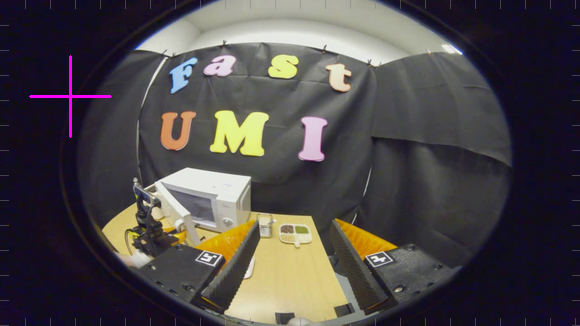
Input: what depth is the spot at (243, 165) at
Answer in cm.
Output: 91.1
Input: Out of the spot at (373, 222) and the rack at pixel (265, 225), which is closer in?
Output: rack at pixel (265, 225)
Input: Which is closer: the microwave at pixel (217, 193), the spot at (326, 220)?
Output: microwave at pixel (217, 193)
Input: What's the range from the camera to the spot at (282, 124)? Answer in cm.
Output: 89.0
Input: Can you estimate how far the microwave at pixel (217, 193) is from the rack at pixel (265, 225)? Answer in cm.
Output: 29.2
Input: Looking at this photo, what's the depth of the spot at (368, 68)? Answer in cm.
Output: 79.6
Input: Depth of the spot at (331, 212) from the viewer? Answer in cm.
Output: 101.1
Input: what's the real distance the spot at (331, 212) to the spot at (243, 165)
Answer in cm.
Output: 74.6
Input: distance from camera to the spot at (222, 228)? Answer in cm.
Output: 50.9
